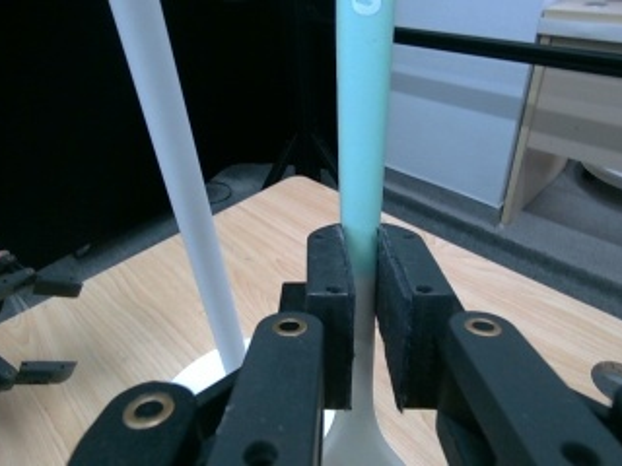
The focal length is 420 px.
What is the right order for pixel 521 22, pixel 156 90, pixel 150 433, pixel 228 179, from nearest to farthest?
1. pixel 150 433
2. pixel 156 90
3. pixel 521 22
4. pixel 228 179

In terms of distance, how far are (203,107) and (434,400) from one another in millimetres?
1704

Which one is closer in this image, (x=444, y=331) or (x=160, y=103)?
(x=444, y=331)

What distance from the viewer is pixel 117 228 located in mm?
1583

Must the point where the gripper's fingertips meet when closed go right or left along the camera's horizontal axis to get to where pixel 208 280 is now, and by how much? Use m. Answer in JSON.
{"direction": "left", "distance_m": 0.071}

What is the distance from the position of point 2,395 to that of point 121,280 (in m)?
0.177

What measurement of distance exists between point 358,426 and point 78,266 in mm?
1643

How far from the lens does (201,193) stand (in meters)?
0.221

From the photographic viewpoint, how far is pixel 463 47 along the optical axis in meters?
1.056

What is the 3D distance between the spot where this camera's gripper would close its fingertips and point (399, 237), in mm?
18

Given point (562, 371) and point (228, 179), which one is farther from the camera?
point (228, 179)

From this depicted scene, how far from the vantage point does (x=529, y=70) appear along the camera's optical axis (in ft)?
4.055

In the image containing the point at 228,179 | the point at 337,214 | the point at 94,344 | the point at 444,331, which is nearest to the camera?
the point at 444,331

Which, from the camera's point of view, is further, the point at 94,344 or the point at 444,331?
the point at 94,344

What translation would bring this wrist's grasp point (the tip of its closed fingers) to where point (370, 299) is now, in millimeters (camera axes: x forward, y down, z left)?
(2, 12, -4)

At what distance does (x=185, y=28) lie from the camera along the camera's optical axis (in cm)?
146.1

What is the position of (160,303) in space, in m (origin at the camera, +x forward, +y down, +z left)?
(0.523, 0.087, 0.184)

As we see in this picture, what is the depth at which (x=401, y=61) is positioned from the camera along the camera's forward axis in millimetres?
1539

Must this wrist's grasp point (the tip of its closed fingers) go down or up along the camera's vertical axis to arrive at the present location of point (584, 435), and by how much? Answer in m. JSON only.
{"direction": "down", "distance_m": 0.017}

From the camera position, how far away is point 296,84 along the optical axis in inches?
59.27

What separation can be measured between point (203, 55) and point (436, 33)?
0.862 m

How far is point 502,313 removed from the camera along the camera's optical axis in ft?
1.527

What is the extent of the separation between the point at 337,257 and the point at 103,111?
150.0 cm

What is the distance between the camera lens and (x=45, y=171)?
52.00 inches

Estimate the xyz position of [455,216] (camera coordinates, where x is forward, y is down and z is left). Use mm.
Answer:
(1626, -64, -565)

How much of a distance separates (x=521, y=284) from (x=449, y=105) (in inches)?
44.82

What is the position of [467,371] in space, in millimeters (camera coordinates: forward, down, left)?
(62, 21, -23)
